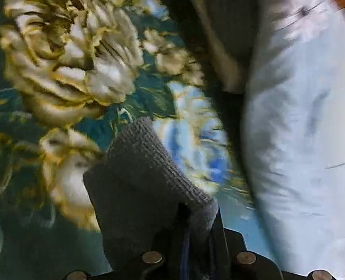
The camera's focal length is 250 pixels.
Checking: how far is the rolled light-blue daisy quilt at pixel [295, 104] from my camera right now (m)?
0.425 metres, roughly.
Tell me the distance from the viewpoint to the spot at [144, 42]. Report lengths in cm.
Approximately 36.8 centimetres.
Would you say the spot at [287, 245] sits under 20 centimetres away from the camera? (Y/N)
N
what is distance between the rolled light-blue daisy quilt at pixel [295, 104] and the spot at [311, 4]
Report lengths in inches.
8.0 inches
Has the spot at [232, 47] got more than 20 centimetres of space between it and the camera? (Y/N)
Y
